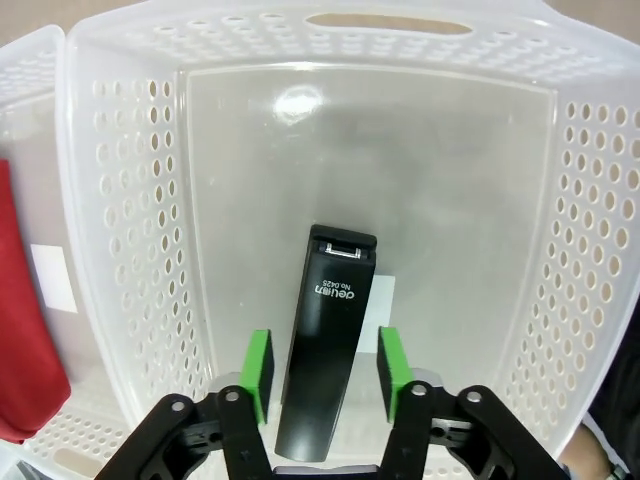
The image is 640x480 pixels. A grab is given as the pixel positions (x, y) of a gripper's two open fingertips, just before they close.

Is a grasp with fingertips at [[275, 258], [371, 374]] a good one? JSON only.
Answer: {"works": true}

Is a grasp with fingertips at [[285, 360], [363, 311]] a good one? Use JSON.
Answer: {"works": false, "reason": "too_narrow"}

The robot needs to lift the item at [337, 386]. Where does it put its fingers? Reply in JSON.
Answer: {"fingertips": [[274, 329], [371, 346]]}

